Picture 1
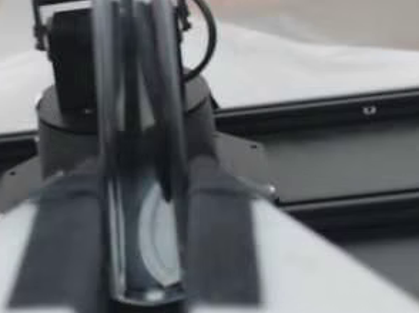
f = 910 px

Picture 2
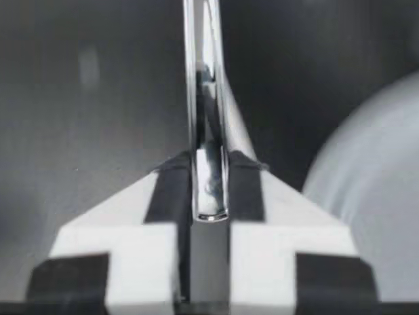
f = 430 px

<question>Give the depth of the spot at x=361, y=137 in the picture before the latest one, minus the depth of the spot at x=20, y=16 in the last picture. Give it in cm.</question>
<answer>32.8</answer>
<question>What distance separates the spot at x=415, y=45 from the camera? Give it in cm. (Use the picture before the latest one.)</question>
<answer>90.6</answer>
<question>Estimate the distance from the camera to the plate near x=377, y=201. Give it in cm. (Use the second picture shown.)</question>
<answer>29.5</answer>
